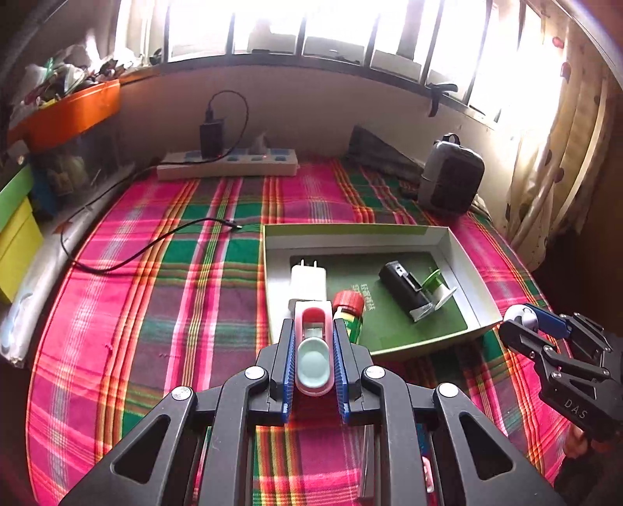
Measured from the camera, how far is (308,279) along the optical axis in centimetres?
21.7

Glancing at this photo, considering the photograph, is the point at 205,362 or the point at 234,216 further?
the point at 234,216

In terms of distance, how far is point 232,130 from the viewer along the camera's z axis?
0.421m

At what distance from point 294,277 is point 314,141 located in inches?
14.74

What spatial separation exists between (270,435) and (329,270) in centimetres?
17.2

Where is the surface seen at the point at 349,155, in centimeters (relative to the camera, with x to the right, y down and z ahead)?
(8.5, -24.4, 49.3)

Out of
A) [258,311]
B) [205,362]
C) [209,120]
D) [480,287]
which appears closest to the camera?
[205,362]

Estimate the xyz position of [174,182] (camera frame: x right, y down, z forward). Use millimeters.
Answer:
(-237, -143, 352)

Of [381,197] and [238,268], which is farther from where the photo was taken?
[381,197]

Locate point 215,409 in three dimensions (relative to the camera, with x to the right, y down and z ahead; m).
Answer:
(-0.030, 0.046, 0.061)

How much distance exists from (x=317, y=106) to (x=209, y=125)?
8.67 inches

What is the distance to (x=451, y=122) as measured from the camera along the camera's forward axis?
439 mm

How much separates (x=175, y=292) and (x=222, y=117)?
37.8 cm

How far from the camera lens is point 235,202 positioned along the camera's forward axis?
0.323m

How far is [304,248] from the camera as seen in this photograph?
10.65 inches

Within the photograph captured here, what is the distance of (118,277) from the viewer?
206 millimetres

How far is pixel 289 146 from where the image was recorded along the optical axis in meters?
0.471

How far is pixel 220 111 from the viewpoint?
15.28 inches

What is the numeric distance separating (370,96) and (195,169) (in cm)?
37.7

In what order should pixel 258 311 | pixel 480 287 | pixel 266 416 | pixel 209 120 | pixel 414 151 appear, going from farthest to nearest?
pixel 414 151 > pixel 209 120 > pixel 480 287 > pixel 258 311 > pixel 266 416

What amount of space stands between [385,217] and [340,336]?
0.281m

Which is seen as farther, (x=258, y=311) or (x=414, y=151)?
(x=414, y=151)

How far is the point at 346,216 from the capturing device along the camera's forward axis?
1.081ft
